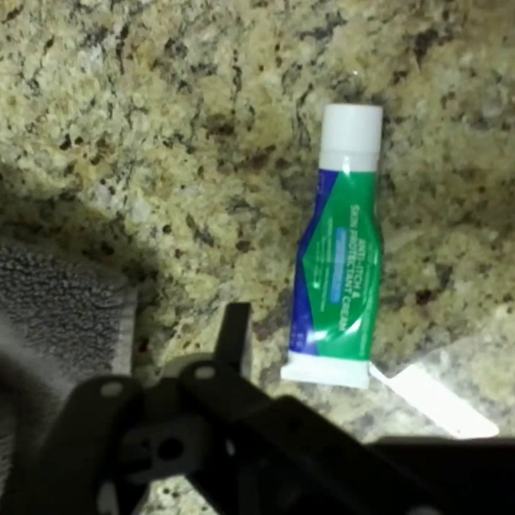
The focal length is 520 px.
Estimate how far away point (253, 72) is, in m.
0.224
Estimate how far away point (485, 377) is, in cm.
22.0
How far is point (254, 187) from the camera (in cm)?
23.0
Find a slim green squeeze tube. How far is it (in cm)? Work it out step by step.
Location: (340, 249)
Endpoints: (324, 383), (355, 105)
Size in the image = sqrt((355 - 324)**2 + (383 - 105)**2) = 280 px
True size ~ 11.5 cm
Distance = focal length * true size / size in the image = 520 * 11.5 / 280 = 21.4 cm
